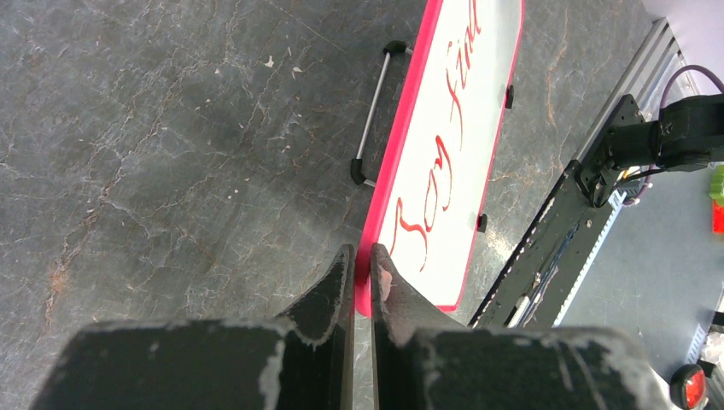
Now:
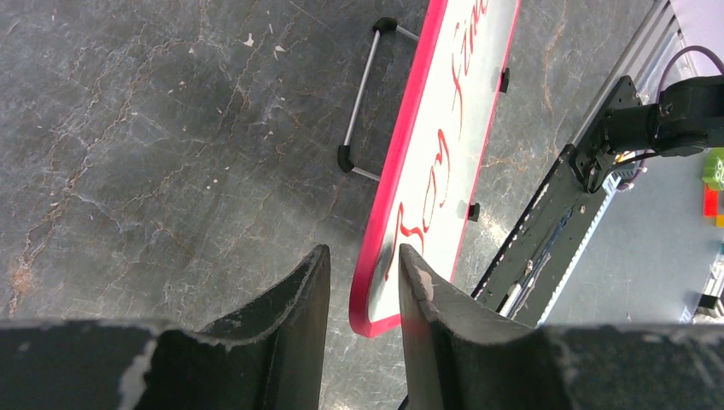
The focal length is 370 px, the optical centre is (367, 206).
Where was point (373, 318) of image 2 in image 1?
moved
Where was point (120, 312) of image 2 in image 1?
[145, 313]
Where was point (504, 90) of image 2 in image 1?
[508, 107]
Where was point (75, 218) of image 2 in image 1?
[108, 224]
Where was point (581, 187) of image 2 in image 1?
[587, 202]
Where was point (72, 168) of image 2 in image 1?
[108, 178]
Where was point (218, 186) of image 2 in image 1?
[238, 196]
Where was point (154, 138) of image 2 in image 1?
[181, 151]
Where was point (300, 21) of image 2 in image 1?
[316, 45]
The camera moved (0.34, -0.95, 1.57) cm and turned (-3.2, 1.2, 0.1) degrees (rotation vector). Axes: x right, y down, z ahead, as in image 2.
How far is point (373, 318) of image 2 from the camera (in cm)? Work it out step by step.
Match in image 1: it moved, so can't triangulate
Depth by eye ~ 13.9 cm
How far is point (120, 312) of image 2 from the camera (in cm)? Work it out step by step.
Match in image 1: (145, 313)
Lens distortion: small
Corrected for the turn = (145, 313) rotated by (3.2, -1.2, -0.1) degrees = (138, 293)
Disparity in y = 293 - 312 = -19 px
Pixels from centre = 293 - 206 = 87 px
Depth = (focal length * move down - pixels from centre * move ahead) / disparity = (370 * (-0.95) - 87 * 1.57) / (-19) = (-351.5 - 136.59) / (-19) = -488.09 / (-19) = 25.7 cm
